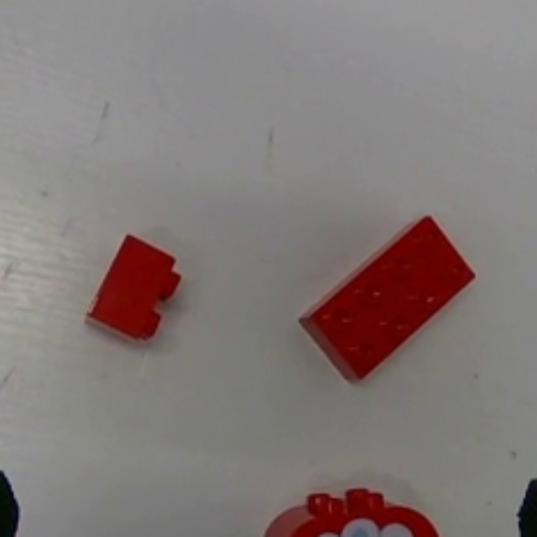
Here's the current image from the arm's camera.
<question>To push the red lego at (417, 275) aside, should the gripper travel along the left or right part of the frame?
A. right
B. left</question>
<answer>A</answer>
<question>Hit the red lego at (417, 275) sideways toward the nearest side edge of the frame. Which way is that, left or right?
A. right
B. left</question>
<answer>A</answer>
